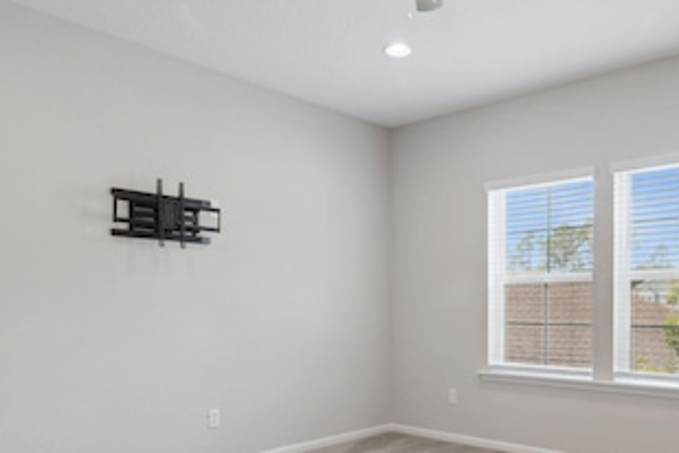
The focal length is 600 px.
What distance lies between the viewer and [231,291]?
174 inches

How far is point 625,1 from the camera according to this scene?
3196 millimetres

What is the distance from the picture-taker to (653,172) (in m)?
3.86

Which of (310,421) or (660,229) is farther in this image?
(310,421)

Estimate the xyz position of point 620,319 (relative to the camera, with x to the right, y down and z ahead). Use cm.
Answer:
(194, 64, 387)

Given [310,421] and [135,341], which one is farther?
[310,421]

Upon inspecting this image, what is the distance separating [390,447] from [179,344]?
181 centimetres

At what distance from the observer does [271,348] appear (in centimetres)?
457

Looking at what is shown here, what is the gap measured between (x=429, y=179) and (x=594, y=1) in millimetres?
2252

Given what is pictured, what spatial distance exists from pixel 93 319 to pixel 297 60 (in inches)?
80.8

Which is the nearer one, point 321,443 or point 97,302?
point 97,302

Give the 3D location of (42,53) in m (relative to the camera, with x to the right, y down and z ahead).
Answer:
(-1.58, -0.89, 3.78)

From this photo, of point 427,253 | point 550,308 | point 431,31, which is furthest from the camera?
point 427,253

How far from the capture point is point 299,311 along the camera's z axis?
478cm

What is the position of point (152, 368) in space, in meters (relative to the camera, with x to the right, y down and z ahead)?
(-1.16, 0.92, 3.96)

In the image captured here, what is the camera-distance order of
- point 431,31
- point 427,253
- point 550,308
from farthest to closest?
point 427,253 > point 550,308 > point 431,31

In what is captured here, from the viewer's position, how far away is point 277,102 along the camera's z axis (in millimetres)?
4841

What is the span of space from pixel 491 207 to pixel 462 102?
2.80 feet

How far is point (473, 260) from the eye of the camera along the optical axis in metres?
4.83

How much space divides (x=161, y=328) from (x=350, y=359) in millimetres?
1669

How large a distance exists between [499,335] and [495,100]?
1.85 metres

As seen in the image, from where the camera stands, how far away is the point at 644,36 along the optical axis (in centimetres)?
357

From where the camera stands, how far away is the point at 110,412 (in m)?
3.75
